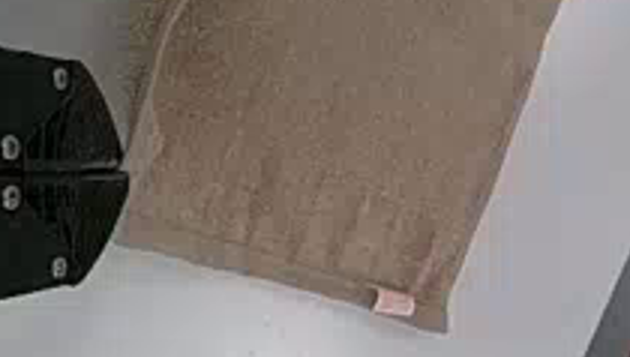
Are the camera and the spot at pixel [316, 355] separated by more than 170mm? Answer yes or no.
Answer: yes
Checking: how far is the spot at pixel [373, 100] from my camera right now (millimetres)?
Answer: 371mm
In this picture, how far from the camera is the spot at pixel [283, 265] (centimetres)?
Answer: 36.1cm
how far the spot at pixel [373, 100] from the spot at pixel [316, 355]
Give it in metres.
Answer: 0.153m
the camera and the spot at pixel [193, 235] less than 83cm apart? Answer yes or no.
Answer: yes
